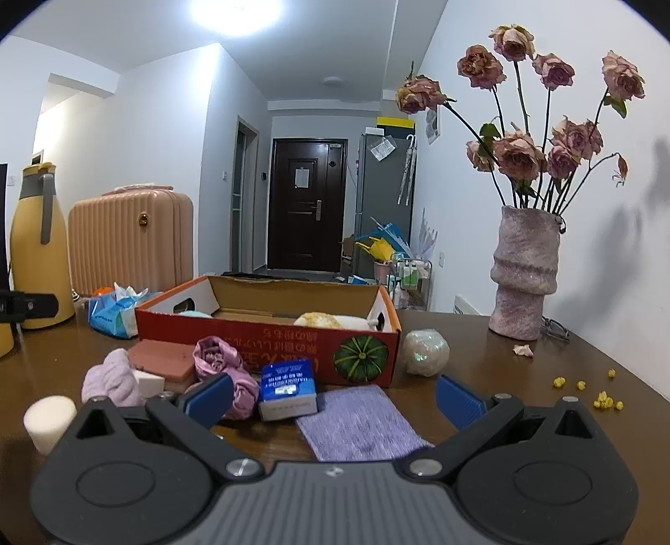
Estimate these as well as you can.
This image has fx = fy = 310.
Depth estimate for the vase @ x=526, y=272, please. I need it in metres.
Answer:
The photo places the vase @ x=526, y=272 at a depth of 0.47 metres.
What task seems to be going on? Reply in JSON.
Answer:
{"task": "tidying or sorting items on a table, possibly into the open box"}
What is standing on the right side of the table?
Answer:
It is a rough, pinkish-grey vase holding dried-looking pink roses.
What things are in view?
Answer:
There is a table with an open box, cloths, a blue and white packet, a vase of dried roses, a yellow thermos and a pink suitcase, with a dark door and a fridge behind.
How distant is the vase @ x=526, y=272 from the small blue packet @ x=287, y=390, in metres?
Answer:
The estimated distance from the vase @ x=526, y=272 to the small blue packet @ x=287, y=390 is 0.44 metres.
